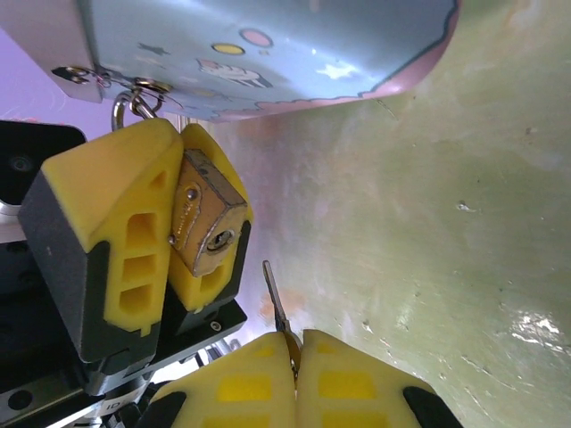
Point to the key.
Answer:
[275,301]

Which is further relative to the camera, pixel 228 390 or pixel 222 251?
pixel 222 251

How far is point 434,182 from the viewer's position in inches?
4.19

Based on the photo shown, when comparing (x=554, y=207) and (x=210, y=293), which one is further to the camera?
(x=210, y=293)

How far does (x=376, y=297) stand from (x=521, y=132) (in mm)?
82

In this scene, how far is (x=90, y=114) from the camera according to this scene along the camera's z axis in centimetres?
63.9

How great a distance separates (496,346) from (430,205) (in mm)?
44

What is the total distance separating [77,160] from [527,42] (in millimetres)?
117

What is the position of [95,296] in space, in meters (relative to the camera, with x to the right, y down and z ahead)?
(-0.052, 0.022, 0.093)

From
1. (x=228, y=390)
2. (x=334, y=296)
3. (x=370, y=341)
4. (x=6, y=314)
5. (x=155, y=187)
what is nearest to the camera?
(x=228, y=390)

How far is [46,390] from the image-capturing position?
0.366 feet

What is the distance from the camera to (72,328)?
9.9 cm

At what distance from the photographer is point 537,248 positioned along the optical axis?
0.08m

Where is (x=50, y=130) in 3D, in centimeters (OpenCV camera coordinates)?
(-11.5, -4.0, 16.6)

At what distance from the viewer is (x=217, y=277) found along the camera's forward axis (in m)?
0.13

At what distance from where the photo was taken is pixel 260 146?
22.9 centimetres

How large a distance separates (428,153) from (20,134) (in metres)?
0.17

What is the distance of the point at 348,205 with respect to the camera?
15.0 cm
